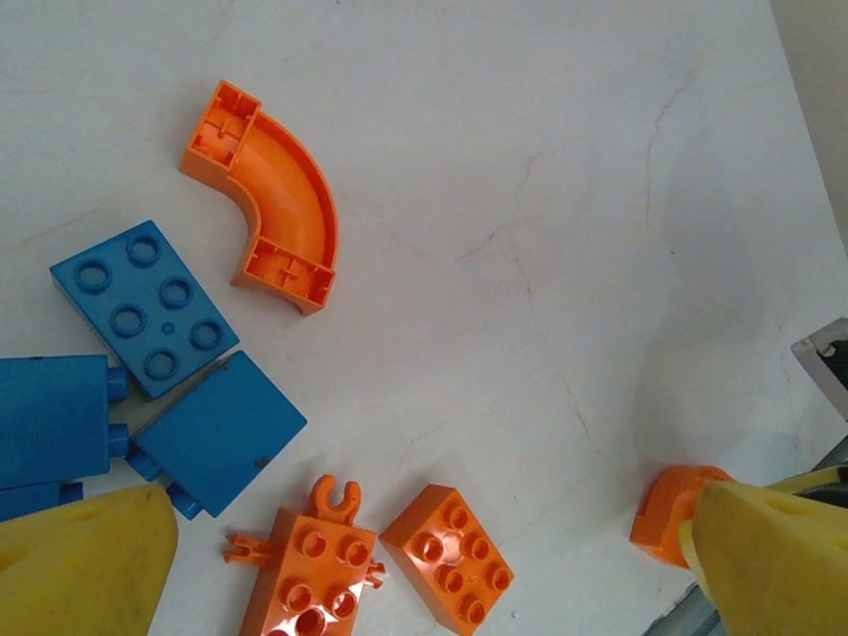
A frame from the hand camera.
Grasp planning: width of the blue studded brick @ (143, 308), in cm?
about 3.2 centimeters
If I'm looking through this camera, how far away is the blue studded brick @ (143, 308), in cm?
about 15.8 centimeters
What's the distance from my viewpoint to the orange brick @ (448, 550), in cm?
about 19.9 centimeters
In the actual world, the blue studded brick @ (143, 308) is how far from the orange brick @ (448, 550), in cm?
about 13.9 centimeters
